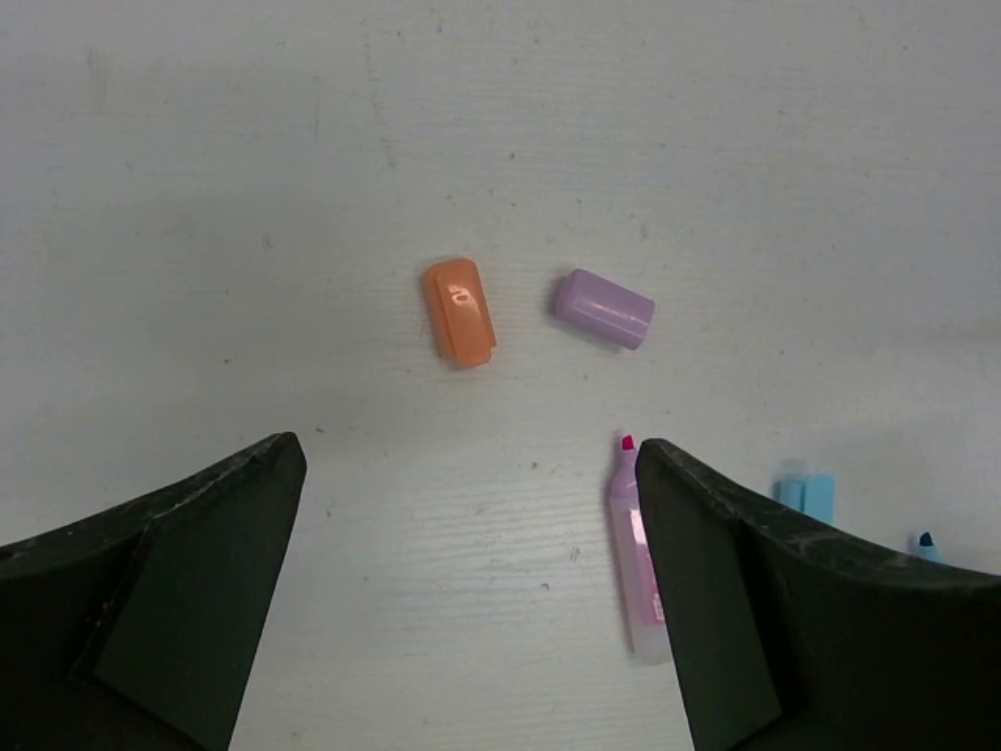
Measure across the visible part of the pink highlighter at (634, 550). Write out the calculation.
True span: about 9.8 cm
Opposite edges: (619, 459), (654, 664)
Apparent span = sqrt((654 - 619)^2 + (664 - 459)^2) = 208 px
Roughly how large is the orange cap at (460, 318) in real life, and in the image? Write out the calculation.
True span: about 4.5 cm
Opposite edges: (445, 261), (473, 367)
Apparent span = sqrt((473 - 445)^2 + (367 - 261)^2) = 110 px
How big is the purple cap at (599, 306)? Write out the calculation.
True span: about 4.3 cm
Opposite edges: (558, 288), (648, 328)
Apparent span = sqrt((648 - 558)^2 + (328 - 288)^2) = 98 px
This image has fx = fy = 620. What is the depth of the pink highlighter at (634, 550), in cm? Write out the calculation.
Depth = focal length * true span / apparent span = 620 * 9.8 / 208 = 29.2 cm
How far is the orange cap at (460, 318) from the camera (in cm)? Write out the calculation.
Depth = focal length * true span / apparent span = 620 * 4.5 / 110 = 25.4 cm
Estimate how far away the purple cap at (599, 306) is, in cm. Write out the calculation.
Depth = focal length * true span / apparent span = 620 * 4.3 / 98 = 27.2 cm
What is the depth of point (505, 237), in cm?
27.2
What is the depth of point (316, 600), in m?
0.261
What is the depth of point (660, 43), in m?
0.282
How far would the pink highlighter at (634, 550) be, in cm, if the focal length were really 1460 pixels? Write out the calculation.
Depth = focal length * true span / apparent span = 1460 * 9.8 / 208 = 68.8 cm
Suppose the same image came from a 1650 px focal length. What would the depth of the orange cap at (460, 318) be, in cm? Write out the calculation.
Depth = focal length * true span / apparent span = 1650 * 4.5 / 110 = 67.5 cm
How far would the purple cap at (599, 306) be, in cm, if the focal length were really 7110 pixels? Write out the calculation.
Depth = focal length * true span / apparent span = 7110 * 4.3 / 98 = 312.0 cm
